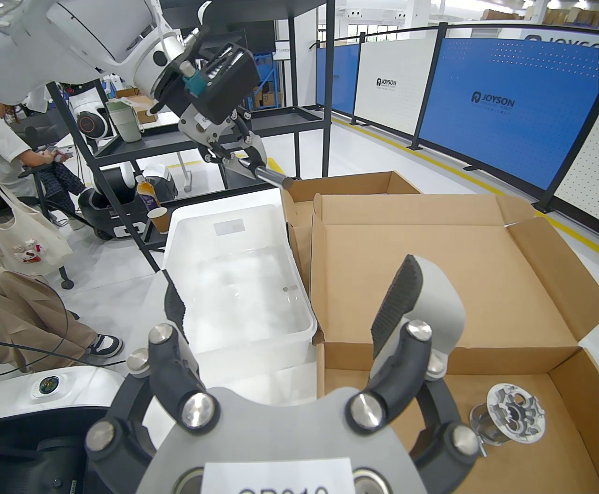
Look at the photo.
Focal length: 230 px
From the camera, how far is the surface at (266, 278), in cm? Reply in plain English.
The camera is separated from the surface at (266, 278) by 42.3 centimetres.
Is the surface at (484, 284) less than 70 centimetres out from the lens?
yes
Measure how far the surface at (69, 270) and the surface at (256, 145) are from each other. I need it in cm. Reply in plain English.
The real-world distance between the surface at (69, 270) and the surface at (256, 145) is approximately 170.7 centimetres.
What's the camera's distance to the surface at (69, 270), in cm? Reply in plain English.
The distance from the camera to the surface at (69, 270) is 135.5 centimetres.
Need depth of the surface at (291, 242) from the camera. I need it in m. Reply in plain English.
Relative to the camera, the surface at (291, 242) sits at a depth of 0.359 metres.
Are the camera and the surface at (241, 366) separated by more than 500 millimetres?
no
